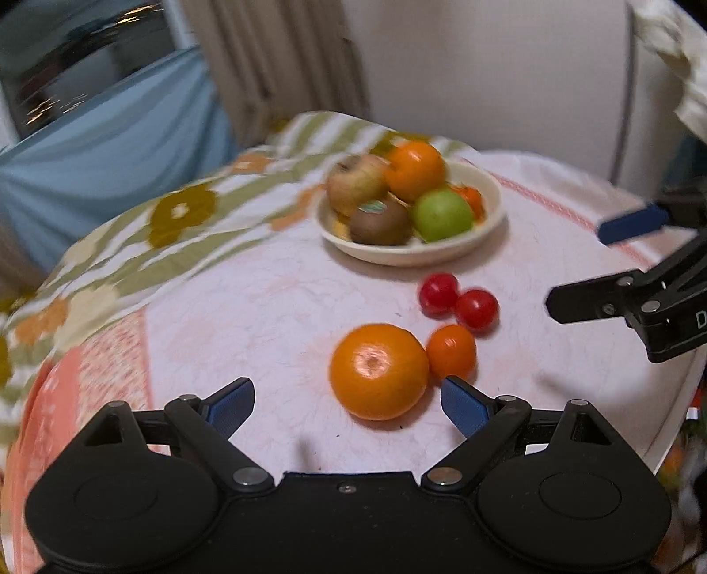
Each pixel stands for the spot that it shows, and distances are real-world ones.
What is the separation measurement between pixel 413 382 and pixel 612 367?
0.15 meters

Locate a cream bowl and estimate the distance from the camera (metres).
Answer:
[486,230], 0.252 metres

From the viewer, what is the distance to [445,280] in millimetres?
234

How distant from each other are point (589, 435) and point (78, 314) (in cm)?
100.6

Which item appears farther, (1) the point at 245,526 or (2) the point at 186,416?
(2) the point at 186,416

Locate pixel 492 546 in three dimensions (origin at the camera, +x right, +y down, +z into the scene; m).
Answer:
(0.024, 0.040, 0.040)

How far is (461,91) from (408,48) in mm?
283

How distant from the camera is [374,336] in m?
0.19

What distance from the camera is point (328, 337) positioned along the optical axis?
25.1 centimetres

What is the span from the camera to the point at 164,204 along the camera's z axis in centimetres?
89.0

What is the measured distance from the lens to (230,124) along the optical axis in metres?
1.15

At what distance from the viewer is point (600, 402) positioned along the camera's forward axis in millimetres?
162

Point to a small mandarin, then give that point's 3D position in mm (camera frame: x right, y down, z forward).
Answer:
(450, 350), at (60, 26, 187)

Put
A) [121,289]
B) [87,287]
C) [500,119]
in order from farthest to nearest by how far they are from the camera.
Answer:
[500,119] → [87,287] → [121,289]

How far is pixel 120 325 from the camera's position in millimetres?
321

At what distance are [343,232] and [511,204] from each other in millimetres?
194

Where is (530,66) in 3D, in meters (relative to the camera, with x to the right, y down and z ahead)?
(0.511, -0.675, 0.634)

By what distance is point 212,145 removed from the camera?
1284 millimetres

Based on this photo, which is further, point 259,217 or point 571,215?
point 259,217
